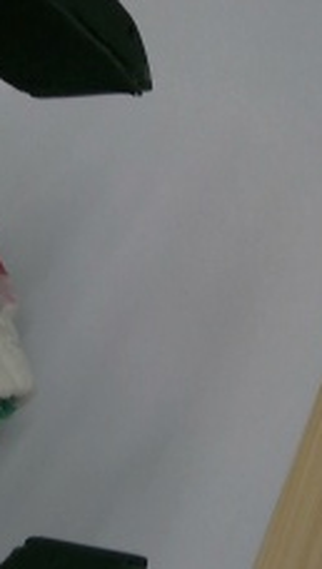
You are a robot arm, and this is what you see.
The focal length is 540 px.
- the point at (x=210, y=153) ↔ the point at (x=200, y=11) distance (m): 0.057
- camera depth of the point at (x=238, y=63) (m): 0.207
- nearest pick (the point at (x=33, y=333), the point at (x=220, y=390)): point at (x=33, y=333)
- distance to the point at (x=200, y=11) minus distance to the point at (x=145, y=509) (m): 0.042
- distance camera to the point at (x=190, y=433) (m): 0.170
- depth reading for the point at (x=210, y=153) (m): 0.192
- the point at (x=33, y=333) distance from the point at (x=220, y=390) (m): 0.067
